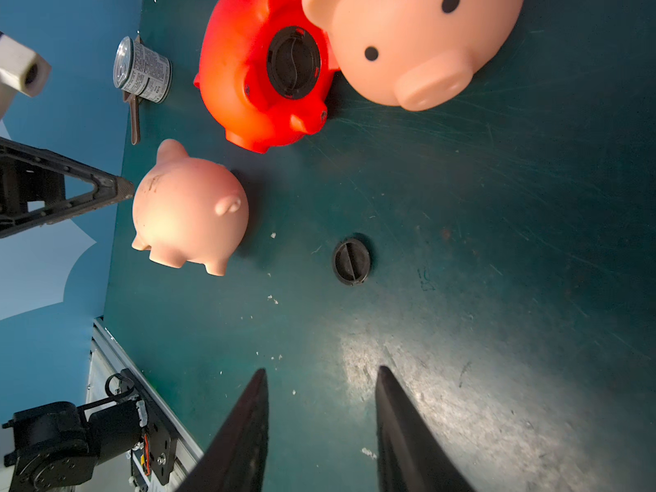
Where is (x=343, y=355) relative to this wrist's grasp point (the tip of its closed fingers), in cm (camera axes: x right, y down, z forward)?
(1.7, 3.7, 13.5)

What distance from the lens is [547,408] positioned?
0.159m

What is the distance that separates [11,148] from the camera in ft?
0.585

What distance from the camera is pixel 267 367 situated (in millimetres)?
282

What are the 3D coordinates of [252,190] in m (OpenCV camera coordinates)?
(-0.087, -0.060, 0.309)

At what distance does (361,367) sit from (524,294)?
0.122 m

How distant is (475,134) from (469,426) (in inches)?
6.77

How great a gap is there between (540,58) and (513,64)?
0.043 feet

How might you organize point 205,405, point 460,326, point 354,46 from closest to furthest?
point 354,46 → point 460,326 → point 205,405

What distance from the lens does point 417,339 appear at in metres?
0.199

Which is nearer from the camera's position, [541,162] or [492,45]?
[492,45]

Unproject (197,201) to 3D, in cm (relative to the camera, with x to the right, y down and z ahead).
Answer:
(-12.0, -3.8, 24.4)

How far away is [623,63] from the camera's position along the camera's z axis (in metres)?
0.146

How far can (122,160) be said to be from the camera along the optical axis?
0.569 metres

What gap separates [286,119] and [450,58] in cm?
12.7

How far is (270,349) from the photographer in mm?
281

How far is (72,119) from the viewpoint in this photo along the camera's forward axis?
512mm

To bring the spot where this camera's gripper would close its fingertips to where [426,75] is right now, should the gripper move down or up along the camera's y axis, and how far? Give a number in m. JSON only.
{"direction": "up", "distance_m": 0.127}

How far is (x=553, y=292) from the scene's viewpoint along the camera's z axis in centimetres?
15.9

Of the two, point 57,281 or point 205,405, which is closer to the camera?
point 205,405

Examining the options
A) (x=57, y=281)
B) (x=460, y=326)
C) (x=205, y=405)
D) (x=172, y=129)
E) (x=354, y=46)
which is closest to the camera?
(x=354, y=46)

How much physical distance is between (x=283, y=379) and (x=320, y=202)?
6.39 inches

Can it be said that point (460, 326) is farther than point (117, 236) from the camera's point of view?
No

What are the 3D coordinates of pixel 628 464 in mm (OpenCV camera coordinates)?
(141, 96, 143)

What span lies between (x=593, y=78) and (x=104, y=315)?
2.548ft

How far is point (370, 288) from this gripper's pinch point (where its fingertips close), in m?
0.131

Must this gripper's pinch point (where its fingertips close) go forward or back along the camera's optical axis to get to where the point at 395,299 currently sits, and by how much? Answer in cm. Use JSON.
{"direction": "forward", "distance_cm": 11.2}
